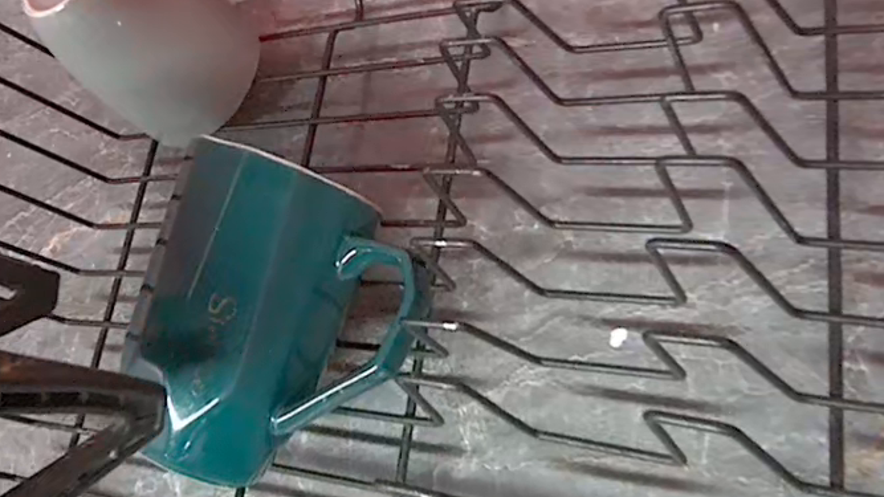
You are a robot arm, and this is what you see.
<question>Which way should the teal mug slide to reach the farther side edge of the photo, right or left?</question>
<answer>right</answer>
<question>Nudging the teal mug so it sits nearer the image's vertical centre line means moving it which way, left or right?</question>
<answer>right</answer>
